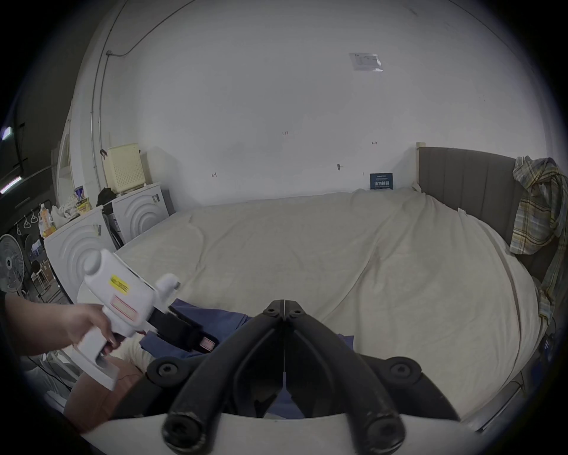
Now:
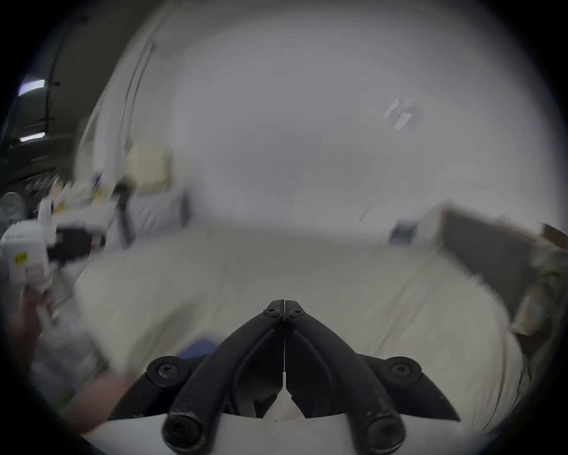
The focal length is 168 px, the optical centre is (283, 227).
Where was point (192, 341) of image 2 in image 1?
[177, 302]
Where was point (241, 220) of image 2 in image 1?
[222, 198]
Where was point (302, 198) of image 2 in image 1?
[275, 163]
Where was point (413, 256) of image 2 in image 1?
[394, 198]
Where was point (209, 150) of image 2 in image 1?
[179, 139]
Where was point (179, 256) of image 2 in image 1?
[165, 240]
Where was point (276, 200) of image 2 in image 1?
[251, 170]
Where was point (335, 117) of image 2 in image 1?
[293, 81]
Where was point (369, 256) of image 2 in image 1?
[348, 203]
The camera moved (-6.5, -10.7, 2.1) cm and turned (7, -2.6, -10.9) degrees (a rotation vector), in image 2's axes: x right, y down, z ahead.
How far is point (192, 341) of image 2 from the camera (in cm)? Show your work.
In image 1: (177, 302)
Lens distortion: too large to triangulate
Depth by eye ≈ 31.9 cm
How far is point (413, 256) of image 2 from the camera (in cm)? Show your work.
In image 1: (394, 198)
Lens distortion: too large to triangulate
Depth by eye ≈ 77.7 cm
